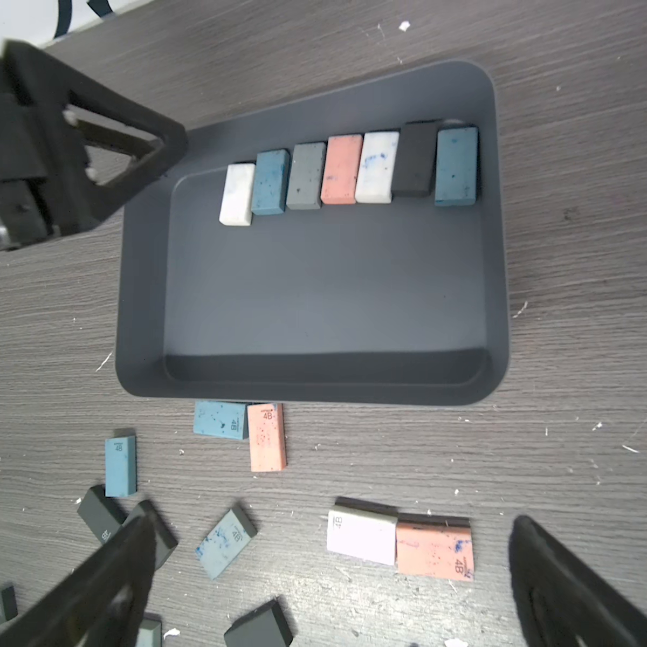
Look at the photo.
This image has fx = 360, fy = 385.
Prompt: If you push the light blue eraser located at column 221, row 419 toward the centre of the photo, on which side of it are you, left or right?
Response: Left.

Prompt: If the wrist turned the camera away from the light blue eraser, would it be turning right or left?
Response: Right.

